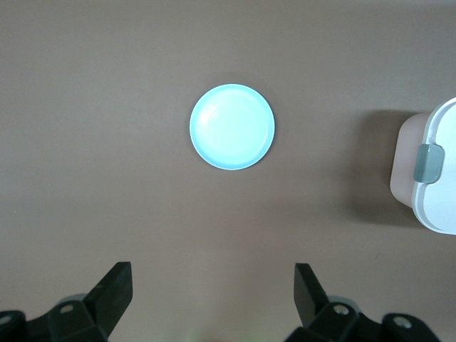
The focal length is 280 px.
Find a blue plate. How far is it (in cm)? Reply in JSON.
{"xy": [231, 120], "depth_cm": 60.9}
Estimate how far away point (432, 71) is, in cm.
58.1
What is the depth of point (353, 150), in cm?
61.3
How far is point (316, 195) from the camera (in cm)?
63.2
